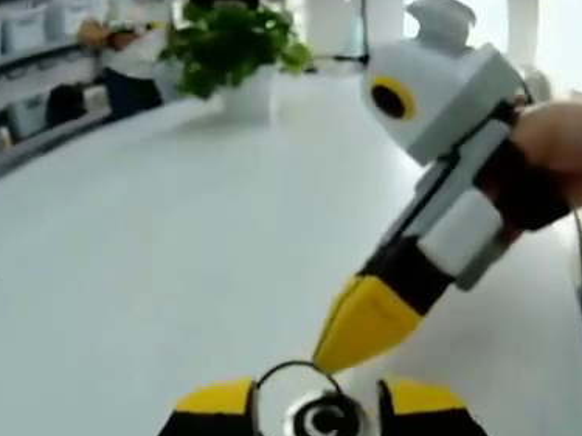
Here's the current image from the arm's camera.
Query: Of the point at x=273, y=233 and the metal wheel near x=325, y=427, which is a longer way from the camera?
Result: the point at x=273, y=233
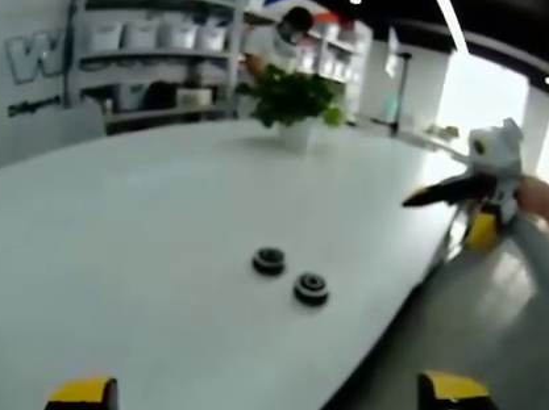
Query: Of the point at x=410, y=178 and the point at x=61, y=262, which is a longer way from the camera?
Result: the point at x=410, y=178
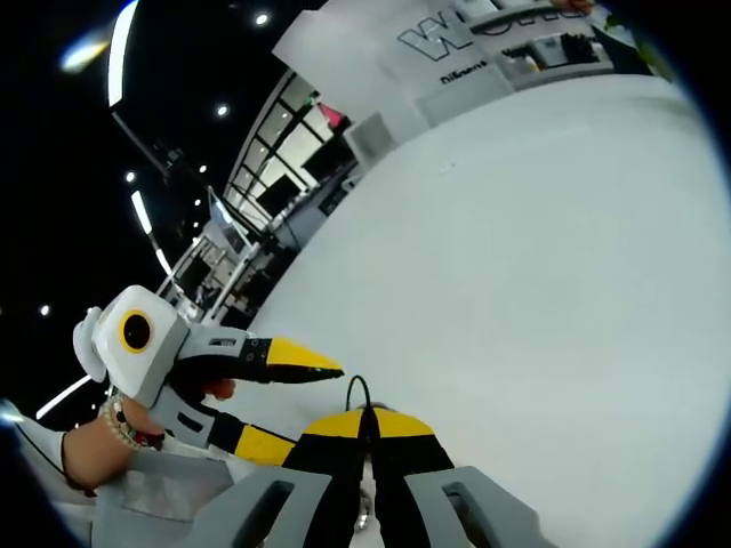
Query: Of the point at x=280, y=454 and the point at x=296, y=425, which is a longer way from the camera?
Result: the point at x=296, y=425
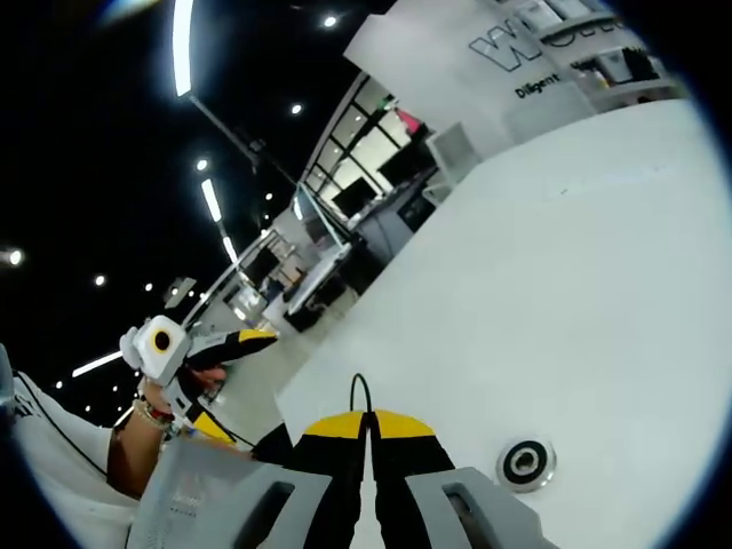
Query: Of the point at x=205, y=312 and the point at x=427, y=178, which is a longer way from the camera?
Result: the point at x=205, y=312
